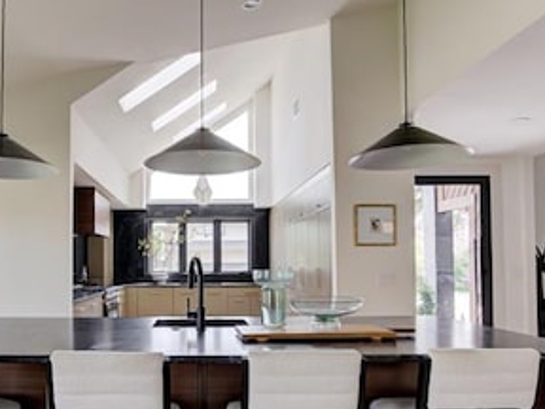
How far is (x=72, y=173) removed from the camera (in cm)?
500

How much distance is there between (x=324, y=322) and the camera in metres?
2.61

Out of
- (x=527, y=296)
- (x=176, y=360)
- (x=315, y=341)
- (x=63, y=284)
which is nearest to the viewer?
(x=176, y=360)

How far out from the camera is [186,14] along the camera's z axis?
4224 mm

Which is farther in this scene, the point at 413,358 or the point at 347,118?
the point at 347,118

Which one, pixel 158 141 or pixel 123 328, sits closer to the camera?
pixel 123 328

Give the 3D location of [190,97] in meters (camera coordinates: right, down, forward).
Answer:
(-1.09, -1.34, 6.96)

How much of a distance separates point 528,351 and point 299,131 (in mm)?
4885

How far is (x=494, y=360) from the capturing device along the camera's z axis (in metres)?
1.95

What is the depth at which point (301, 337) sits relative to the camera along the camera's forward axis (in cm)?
229

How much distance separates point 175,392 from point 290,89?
5.50m

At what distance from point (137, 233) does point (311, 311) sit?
6351mm

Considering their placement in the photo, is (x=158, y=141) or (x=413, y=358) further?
(x=158, y=141)

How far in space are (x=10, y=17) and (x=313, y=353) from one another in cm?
330

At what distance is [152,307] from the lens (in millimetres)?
7774

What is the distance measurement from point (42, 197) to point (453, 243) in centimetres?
476

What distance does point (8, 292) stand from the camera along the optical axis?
15.1ft

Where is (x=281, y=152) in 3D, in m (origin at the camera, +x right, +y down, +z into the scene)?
(0.08, -0.72, 7.96)

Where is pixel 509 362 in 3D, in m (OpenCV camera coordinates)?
(0.82, 0.57, 1.95)

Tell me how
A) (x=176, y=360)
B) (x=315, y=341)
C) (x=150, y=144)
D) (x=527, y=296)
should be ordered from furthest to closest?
(x=150, y=144) → (x=527, y=296) → (x=315, y=341) → (x=176, y=360)

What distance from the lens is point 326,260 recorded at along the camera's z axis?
5.32 meters

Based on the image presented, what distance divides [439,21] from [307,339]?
3048 millimetres

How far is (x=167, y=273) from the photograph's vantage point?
28.1 feet
